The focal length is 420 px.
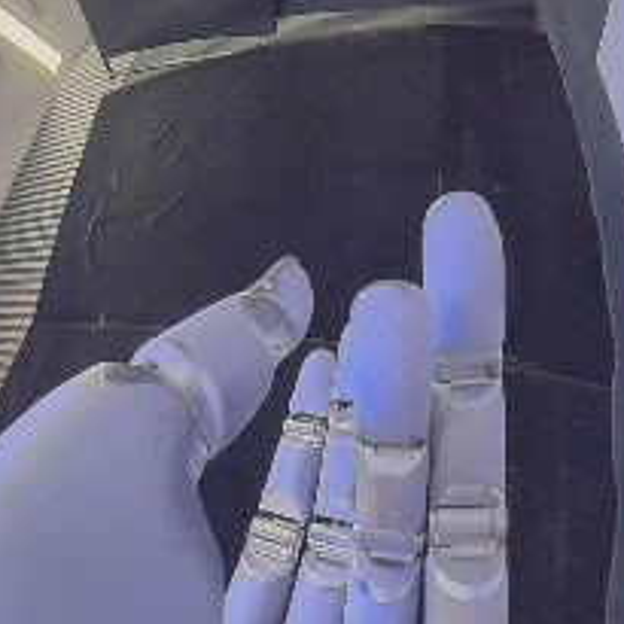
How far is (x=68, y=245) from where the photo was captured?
1.158 m

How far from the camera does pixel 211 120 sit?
1164 millimetres

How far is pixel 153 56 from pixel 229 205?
757mm

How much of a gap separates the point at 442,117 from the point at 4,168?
1.736m

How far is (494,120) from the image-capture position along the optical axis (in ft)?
3.152

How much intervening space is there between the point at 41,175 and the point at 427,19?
139.0cm

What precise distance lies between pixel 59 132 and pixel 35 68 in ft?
2.218

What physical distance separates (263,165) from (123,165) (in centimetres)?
49.4

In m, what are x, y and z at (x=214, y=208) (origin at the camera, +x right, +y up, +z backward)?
(-0.236, 0.214, -1.036)

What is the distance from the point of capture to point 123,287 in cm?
102.6

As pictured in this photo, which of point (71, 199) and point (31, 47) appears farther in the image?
point (31, 47)

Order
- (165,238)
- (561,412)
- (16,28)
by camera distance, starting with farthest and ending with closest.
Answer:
(16,28) → (165,238) → (561,412)

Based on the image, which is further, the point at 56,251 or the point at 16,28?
the point at 16,28

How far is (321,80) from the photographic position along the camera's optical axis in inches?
43.81

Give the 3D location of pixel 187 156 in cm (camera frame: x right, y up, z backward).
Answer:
(-33.2, 36.2, -113.3)

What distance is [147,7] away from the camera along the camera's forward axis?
116.9cm

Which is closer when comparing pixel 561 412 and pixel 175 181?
pixel 561 412

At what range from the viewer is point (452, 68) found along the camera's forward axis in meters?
1.040

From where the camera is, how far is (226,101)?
1.176 meters

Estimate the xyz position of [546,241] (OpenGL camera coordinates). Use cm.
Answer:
(49.2, 13.4, -83.9)

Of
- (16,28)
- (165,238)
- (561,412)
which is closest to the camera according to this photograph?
(561,412)

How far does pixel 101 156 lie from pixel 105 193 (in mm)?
157

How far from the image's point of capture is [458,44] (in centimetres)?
106.8
